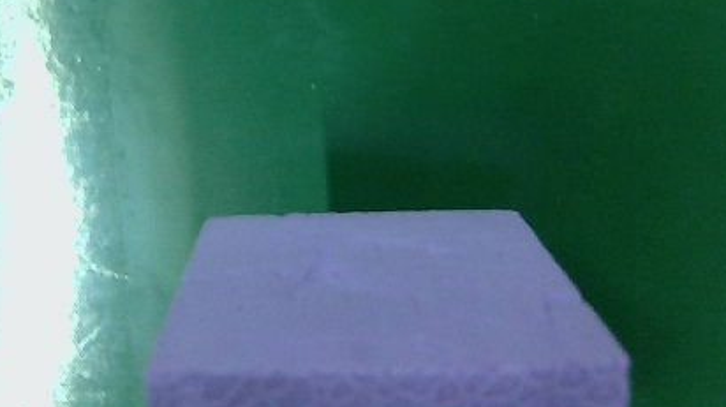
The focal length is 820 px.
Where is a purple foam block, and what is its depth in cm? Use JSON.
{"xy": [355, 362], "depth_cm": 11.2}
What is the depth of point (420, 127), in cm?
18.1
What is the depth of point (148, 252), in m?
0.199
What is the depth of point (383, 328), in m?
0.119
